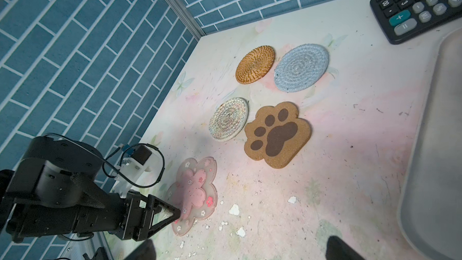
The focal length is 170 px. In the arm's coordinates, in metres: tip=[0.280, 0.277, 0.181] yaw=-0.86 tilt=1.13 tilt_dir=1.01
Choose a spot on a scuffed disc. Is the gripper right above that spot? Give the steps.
Scuffed disc: at (302, 67)
Where the gripper would land: (310, 257)
Offset right in the picture: about 0.056 m (measured parallel to the ground, though from here the point appears left of the landing spot)
Offset up in the picture: about 0.300 m
Picture right, in the arm's axes = (cos(yaw), sin(yaw)) = (cos(-0.86), sin(-0.86)) = (0.652, -0.758)
Picture up, in the arm's axes = (-sin(yaw), cos(yaw)) = (0.758, 0.652)
Move = offset right * picture right + offset up * picture up = 0.056 * (0.652, -0.758) + 0.300 * (0.758, 0.652) = (0.264, 0.153) m
New position = tip + move = (0.280, 0.277) + (0.264, 0.153) = (0.544, 0.430) m
Distance to move = sqrt(0.264^2 + 0.153^2) = 0.305 m
Lined up (within 0.02 m)? 0.305 >= 0.02, so no
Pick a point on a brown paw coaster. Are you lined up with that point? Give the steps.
Brown paw coaster: at (278, 132)
Where the gripper would land: (310, 257)
Offset right in the picture: about -0.012 m
Offset up in the picture: about 0.179 m
Picture right, in the arm's axes = (cos(yaw), sin(yaw)) = (cos(-0.86), sin(-0.86)) = (0.652, -0.758)
Picture up, in the arm's axes = (-sin(yaw), cos(yaw)) = (0.758, 0.652)
Move = offset right * picture right + offset up * picture up = -0.012 * (0.652, -0.758) + 0.179 * (0.758, 0.652) = (0.128, 0.126) m
New position = tip + move = (0.280, 0.277) + (0.128, 0.126) = (0.408, 0.403) m
Distance to move = sqrt(0.128^2 + 0.126^2) = 0.180 m
Lined up (within 0.02 m)? 0.180 >= 0.02, so no
